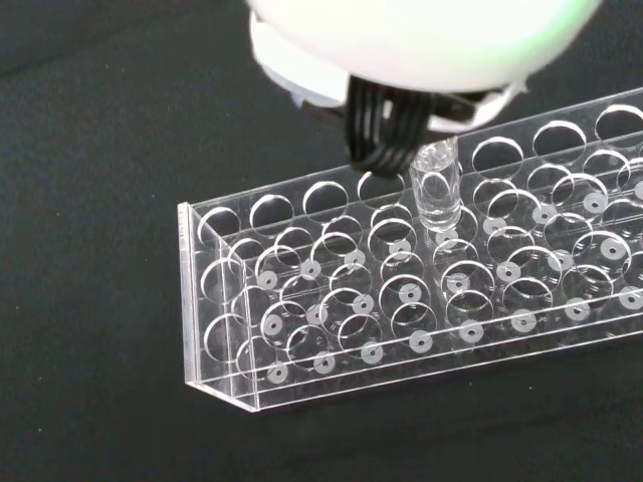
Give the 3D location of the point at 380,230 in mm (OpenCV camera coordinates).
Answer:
(28, -6, 312)

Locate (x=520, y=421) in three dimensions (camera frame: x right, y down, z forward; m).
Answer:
(0.085, 0.078, 0.269)

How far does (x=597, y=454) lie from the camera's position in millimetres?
258

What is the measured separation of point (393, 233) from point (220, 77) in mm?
158

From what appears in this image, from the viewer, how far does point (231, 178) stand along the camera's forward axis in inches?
13.88

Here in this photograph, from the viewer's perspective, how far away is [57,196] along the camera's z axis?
1.235ft

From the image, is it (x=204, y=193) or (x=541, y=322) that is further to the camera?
(x=204, y=193)

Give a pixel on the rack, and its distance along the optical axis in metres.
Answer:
[301,332], 0.301 metres

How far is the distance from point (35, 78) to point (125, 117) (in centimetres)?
8.4

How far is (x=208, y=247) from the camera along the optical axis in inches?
10.62

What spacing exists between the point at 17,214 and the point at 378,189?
0.223m

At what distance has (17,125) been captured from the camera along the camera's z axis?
40.7 centimetres

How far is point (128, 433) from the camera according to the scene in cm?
30.8

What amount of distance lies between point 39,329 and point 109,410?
0.219ft

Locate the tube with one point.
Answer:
(435, 190)

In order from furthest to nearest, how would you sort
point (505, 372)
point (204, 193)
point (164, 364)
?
point (204, 193), point (164, 364), point (505, 372)

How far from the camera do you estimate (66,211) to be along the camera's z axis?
37.1 centimetres

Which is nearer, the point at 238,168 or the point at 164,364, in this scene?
the point at 164,364

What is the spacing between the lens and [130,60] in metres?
0.406
